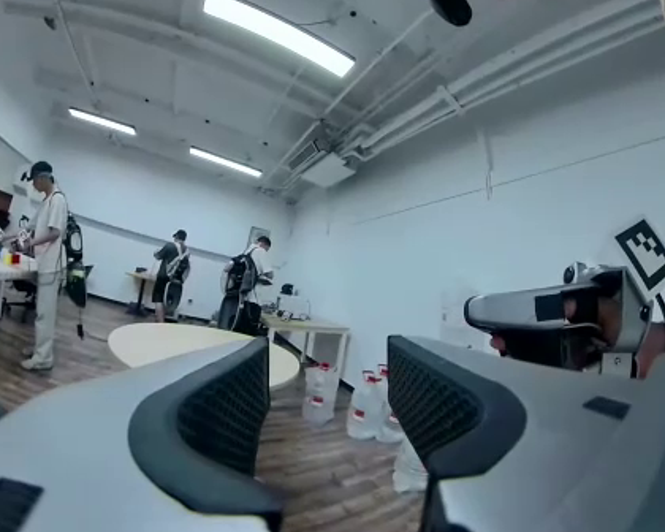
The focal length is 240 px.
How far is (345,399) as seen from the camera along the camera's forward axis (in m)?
2.82

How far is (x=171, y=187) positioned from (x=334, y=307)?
14.645ft

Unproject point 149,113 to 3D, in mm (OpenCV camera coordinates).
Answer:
(-3526, -2772, 3270)

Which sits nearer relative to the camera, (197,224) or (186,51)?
(186,51)

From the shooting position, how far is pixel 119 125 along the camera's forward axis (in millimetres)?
2732

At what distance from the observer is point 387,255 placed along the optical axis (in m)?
3.08

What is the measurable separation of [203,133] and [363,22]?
3.69 m

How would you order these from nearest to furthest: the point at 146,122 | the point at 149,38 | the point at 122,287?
1. the point at 149,38
2. the point at 146,122
3. the point at 122,287

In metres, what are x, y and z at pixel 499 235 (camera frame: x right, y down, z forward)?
(1.494, -0.230, 1.887)

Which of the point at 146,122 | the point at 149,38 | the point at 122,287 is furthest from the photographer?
the point at 122,287

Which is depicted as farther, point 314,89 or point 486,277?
point 314,89

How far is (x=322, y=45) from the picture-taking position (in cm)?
144.9

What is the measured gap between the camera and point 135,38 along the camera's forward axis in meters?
1.58

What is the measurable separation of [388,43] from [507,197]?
2.14 metres

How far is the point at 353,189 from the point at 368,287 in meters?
1.84

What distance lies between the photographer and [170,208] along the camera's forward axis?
15.242 ft

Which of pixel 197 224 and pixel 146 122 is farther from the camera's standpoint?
pixel 197 224

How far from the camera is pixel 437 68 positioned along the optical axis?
6.971 ft

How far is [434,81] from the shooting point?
232.0cm

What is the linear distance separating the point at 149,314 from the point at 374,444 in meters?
4.91

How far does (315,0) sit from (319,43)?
889mm

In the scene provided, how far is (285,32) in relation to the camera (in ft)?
4.37

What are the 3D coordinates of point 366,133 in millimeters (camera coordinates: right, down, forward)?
(472, -1774, 2894)
